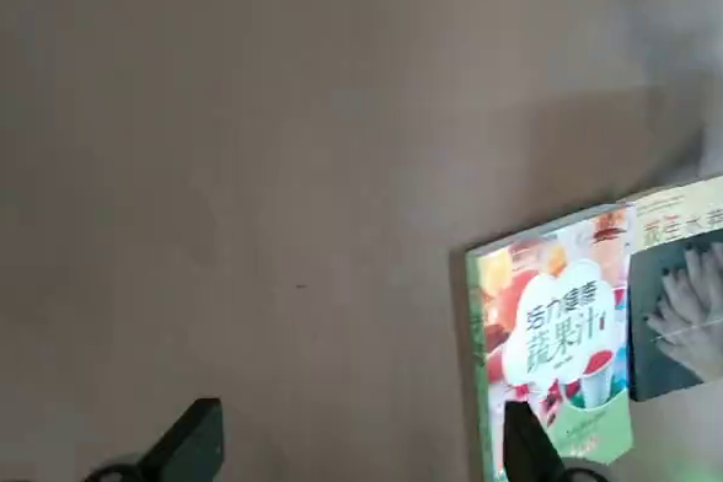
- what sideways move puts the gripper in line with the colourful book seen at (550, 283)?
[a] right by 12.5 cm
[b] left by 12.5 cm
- [a]
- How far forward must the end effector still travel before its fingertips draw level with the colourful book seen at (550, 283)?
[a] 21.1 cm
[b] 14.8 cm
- [a]
